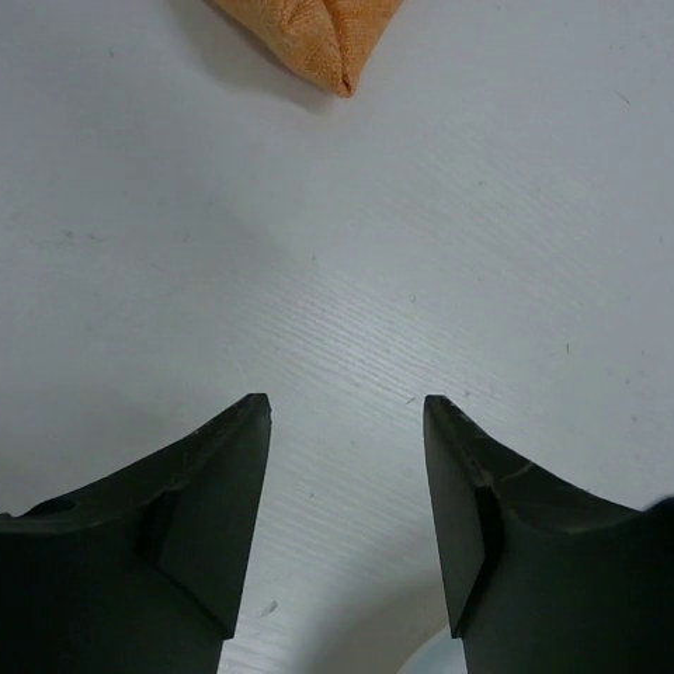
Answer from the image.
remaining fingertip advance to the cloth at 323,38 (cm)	13.4
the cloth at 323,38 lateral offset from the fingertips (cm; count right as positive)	-1.3
